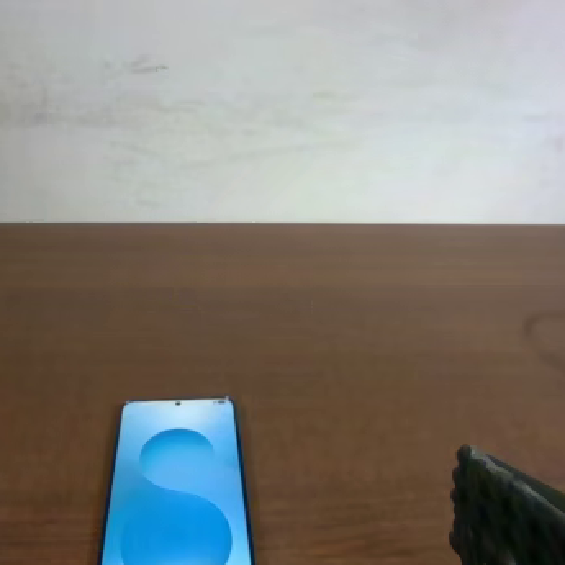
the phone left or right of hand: left
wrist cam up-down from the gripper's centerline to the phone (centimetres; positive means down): 15
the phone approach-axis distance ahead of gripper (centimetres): 12
